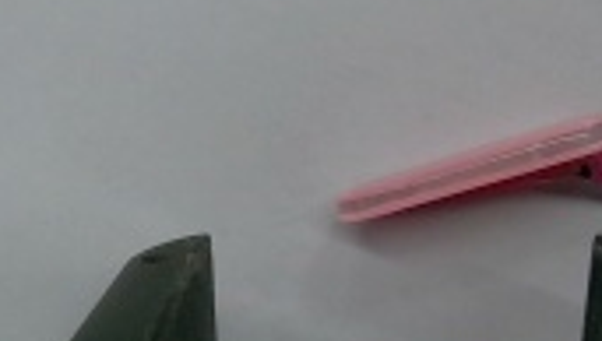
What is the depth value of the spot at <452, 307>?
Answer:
Around 12.7 centimeters
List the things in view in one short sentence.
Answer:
In view are a slim pink object that looks like a clip, two dark gripper fingers and a plain pale grey surface.
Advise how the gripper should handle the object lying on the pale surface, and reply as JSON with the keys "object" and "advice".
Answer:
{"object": "slim pink object, possibly a clip", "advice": "Line the jaws up across its narrow body, close them gently, and lift slowly so it doesn't slip or get bent."}
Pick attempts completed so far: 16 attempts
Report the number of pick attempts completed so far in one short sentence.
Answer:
So far, 16 pick attempts have been completed.
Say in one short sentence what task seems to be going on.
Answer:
The gripper seems to be approaching a slim item on a plain surface, perhaps to pick it up.
